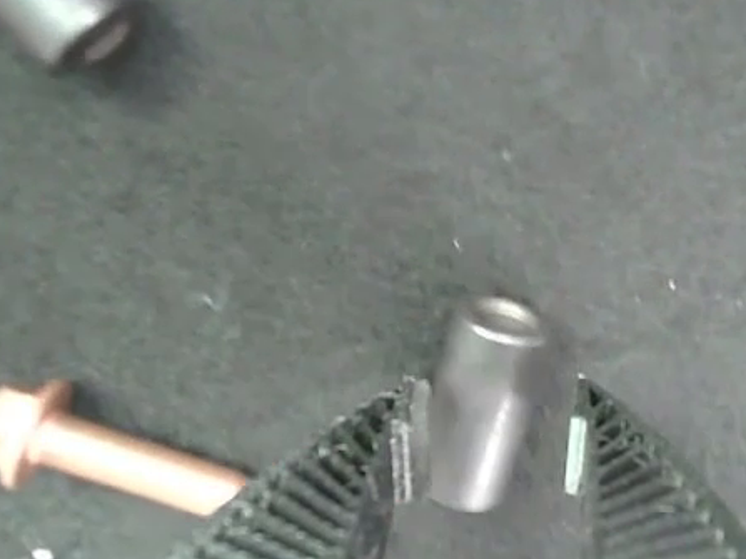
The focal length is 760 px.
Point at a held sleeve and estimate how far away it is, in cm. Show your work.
Pixel: (483, 397)
Edges: (452, 507), (517, 302)
Size in the image = √((517 - 452)² + (507 - 302)²) = 215 px
Physical size ≈ 3.8 cm
Depth = focal length · physical size / size in the image = 760 · 3.8 / 215 = 13.4 cm
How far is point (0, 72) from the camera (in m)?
0.131
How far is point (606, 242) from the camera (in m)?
0.132
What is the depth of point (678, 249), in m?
0.132
